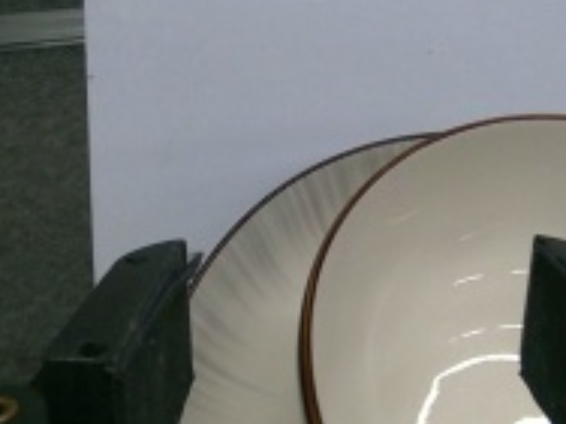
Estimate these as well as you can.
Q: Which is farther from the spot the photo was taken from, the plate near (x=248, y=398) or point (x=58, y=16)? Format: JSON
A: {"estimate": "point (x=58, y=16)"}
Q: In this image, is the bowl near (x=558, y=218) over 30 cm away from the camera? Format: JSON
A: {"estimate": false}
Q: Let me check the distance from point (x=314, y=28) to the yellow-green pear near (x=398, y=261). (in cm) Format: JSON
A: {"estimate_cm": null}
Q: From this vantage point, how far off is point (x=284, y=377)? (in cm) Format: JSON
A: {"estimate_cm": 17.9}
